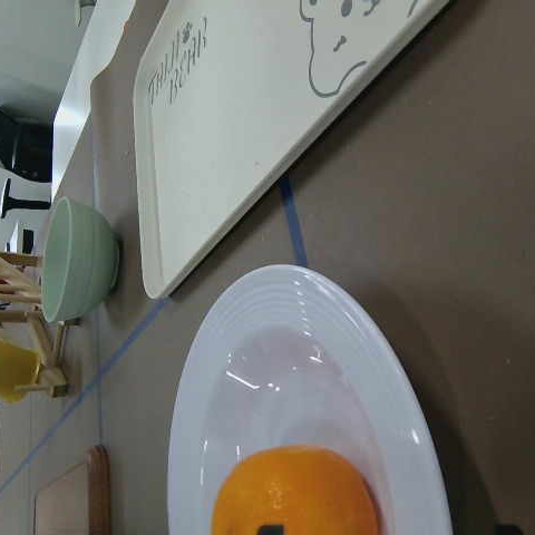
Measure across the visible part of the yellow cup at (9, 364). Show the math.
Physical size ≈ 6.9 cm
Opposite edges: (0, 398), (15, 345)
Apparent size = √((15 - 0)² + (398 - 345)²) = 55 px
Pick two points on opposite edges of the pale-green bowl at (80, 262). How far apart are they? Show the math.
Physical size ≈ 11.9 cm
Opposite edges: (72, 319), (89, 207)
Apparent size = √((89 - 72)² + (319 - 207)²) = 113 px
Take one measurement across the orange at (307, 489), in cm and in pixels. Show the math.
Physical size ≈ 6.2 cm
Opposite edges: (220, 489), (367, 489)
Apparent size = 367 - 220 = 147 px
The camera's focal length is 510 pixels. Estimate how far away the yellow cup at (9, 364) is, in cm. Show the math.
Depth = focal length · physical size / apparent size = 510 · 6.9 / 55 = 64.0 cm
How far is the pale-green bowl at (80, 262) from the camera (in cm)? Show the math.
Depth = focal length · physical size / apparent size = 510 · 11.9 / 113 = 53.7 cm
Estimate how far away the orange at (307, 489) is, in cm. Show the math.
Depth = focal length · physical size / apparent size = 510 · 6.2 / 147 = 21.5 cm
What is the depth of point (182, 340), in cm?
41.2
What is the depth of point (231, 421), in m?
0.30
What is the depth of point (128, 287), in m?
0.53
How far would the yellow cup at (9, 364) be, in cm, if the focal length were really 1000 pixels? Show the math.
Depth = focal length · physical size / apparent size = 1000 · 6.9 / 55 = 125.5 cm
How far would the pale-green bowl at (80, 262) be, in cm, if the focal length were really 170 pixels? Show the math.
Depth = focal length · physical size / apparent size = 170 · 11.9 / 113 = 17.9 cm
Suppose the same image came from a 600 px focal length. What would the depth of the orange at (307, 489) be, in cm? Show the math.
Depth = focal length · physical size / apparent size = 600 · 6.2 / 147 = 25.3 cm
